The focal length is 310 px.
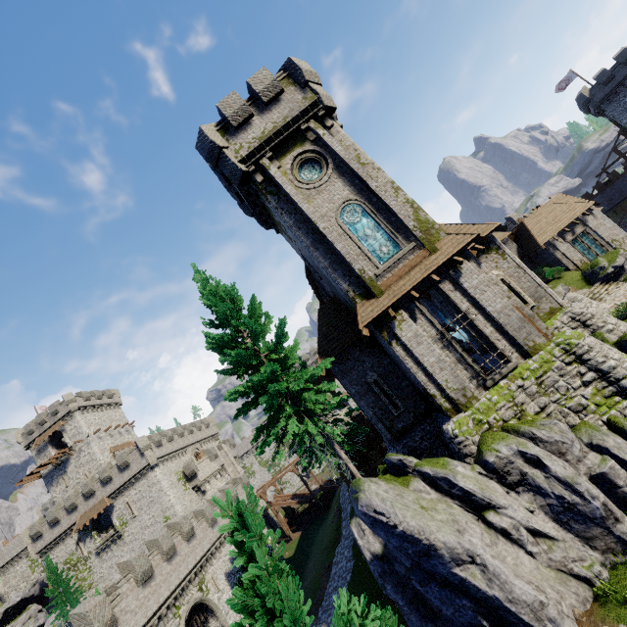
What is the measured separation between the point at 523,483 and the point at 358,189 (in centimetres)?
1466

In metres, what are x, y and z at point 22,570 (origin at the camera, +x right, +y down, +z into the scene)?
(-51.74, 45.66, 55.66)

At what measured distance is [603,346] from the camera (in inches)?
508

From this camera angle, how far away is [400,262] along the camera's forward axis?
51.0 feet

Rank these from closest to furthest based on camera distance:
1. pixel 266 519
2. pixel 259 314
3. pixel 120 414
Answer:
pixel 259 314 → pixel 266 519 → pixel 120 414

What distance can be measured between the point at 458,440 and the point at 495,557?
3962 mm

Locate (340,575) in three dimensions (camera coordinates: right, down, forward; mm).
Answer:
(2248, 21865, 26156)

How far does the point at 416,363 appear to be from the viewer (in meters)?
14.5

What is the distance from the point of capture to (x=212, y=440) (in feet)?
192

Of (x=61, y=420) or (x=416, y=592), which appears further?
(x=61, y=420)

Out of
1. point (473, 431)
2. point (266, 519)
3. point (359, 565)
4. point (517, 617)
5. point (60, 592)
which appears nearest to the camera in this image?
point (517, 617)

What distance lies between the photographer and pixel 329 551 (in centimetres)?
3084

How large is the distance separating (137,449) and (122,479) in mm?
4314

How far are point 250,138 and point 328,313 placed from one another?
10.9m

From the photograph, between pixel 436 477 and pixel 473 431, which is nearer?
pixel 436 477

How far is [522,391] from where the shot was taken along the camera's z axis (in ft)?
43.8

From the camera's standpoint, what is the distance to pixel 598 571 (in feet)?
31.4

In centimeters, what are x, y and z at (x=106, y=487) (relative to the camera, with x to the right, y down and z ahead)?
(-2803, 2352, 4241)

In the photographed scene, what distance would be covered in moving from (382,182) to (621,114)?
5259cm

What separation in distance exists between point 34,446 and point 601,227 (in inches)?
3222

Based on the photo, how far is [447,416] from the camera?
14.5m

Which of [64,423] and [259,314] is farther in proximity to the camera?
[64,423]

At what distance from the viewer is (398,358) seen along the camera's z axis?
15.0m
